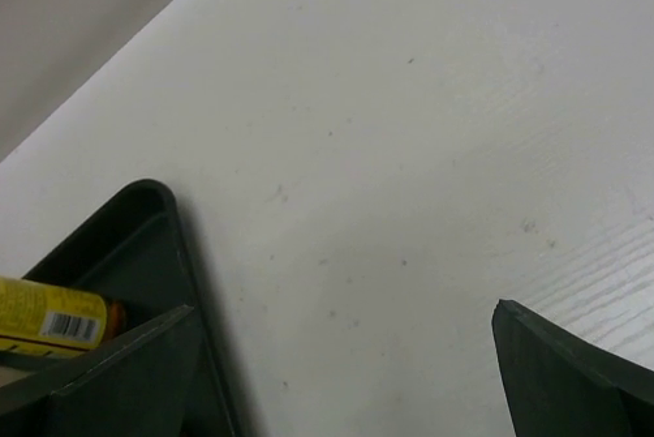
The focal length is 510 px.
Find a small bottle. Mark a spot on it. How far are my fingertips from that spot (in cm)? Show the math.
Where the fingertips would meet: pixel (345, 315), depth: about 14.9 cm
Small bottle: pixel (24, 316), depth: about 27.9 cm
Ahead = object depth - fingertip depth = 27.9 - 14.9 = 13.0 cm
Right of the fingertips: about -18.2 cm
Down from the fingertips: about 1.8 cm
Straight-line distance = sqrt(ahead^2 + right^2 + down^2) = sqrt(13.0^2 + (-18.2)^2 + 1.8^2) = 22.4 cm
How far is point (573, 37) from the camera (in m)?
0.244
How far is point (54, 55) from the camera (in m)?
0.451
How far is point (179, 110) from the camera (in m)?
0.378
